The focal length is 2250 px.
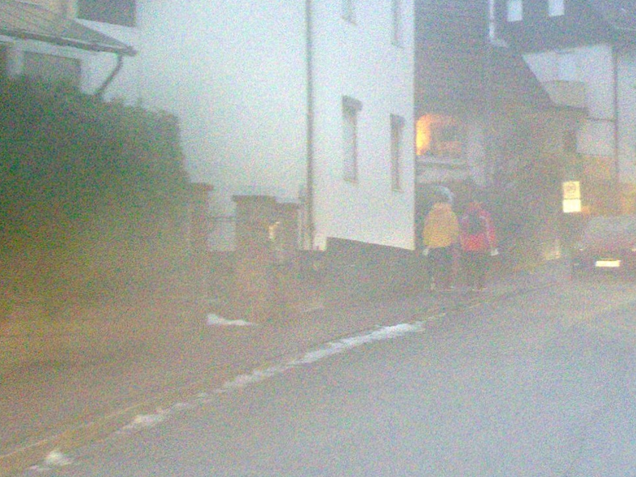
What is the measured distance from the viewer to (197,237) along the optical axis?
2415 cm

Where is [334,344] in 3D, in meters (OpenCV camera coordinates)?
(0.19, 1.21, 25.98)

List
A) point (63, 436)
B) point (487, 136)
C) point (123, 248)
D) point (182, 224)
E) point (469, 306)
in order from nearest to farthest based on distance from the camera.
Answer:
1. point (63, 436)
2. point (123, 248)
3. point (182, 224)
4. point (469, 306)
5. point (487, 136)

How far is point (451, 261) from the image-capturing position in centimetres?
3969

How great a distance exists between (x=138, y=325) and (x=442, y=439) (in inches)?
305

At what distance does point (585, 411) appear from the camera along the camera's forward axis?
1781 cm

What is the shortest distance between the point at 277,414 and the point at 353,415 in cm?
58

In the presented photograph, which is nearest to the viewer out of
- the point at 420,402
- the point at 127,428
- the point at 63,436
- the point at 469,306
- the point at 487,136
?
the point at 63,436

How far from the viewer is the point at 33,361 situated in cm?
1959

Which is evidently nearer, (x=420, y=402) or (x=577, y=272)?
(x=420, y=402)

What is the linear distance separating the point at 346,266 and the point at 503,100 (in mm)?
22278

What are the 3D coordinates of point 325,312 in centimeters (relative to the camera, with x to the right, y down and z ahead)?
(11, 104, 3187)

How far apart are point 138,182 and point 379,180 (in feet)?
48.1

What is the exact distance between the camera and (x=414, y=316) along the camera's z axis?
101 feet

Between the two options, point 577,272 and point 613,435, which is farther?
point 577,272

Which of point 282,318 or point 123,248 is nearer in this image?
point 123,248

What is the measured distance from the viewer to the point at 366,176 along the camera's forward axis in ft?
117

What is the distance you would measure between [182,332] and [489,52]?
3313 centimetres

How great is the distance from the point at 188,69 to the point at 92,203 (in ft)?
51.2

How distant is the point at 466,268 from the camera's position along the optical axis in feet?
130

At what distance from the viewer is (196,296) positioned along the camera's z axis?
25.3 meters

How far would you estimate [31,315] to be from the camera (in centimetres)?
1961

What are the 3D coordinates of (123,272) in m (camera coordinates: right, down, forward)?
(-1.84, 0.32, 21.36)
